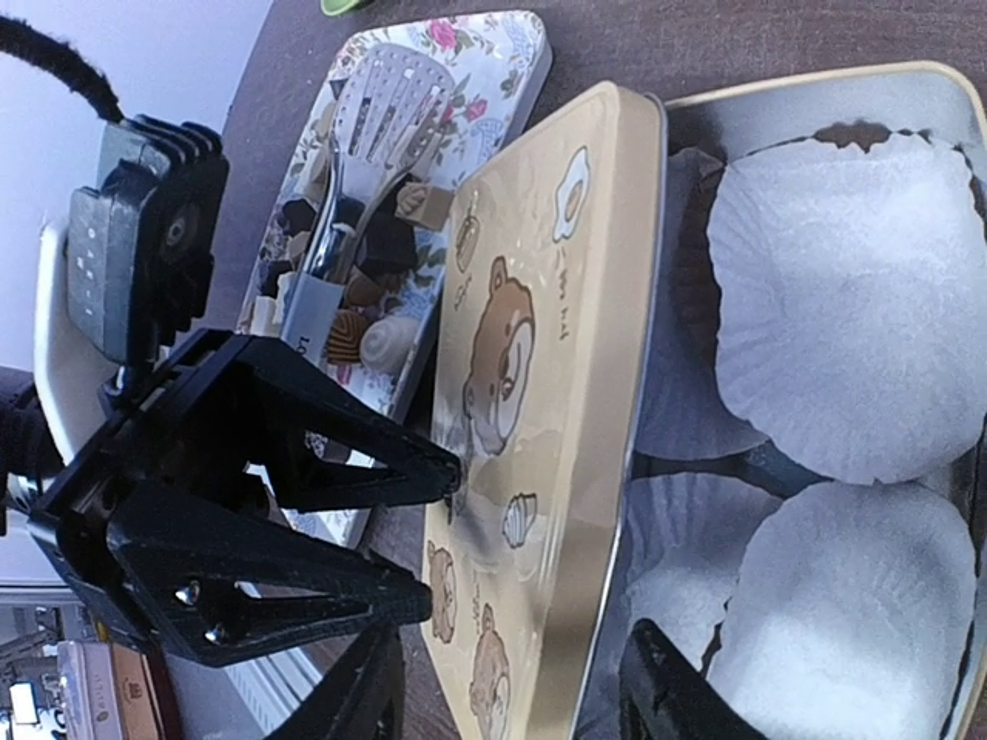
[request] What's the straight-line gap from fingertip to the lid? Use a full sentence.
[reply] Measured at the fingertips, my distance to the lid is 8.2 centimetres.
